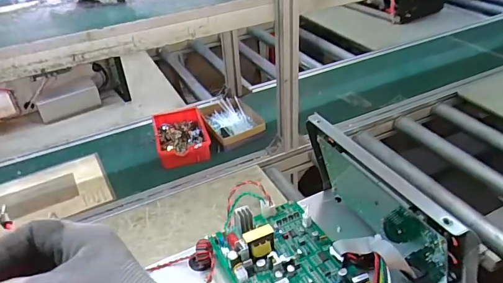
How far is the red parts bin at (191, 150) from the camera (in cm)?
109.1
